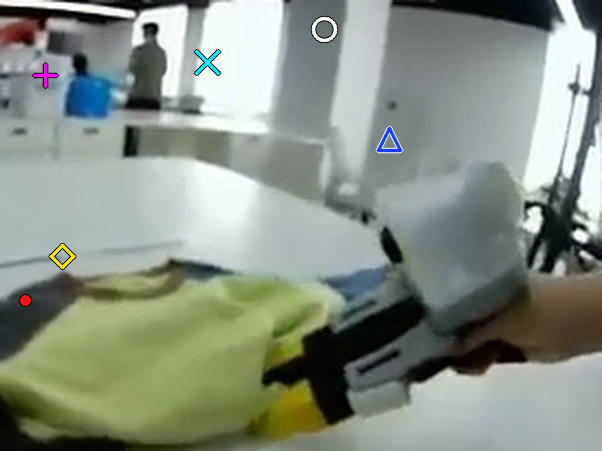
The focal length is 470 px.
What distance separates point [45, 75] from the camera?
Along the camera's viewing axis, point [45, 75] is 2.11 m out.

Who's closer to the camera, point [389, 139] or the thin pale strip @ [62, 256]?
Of point [389, 139] and the thin pale strip @ [62, 256], the camera is closer to the thin pale strip @ [62, 256].

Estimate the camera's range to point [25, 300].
The estimated depth of point [25, 300] from the camera is 0.33 m.

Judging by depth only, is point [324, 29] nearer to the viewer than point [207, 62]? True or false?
True

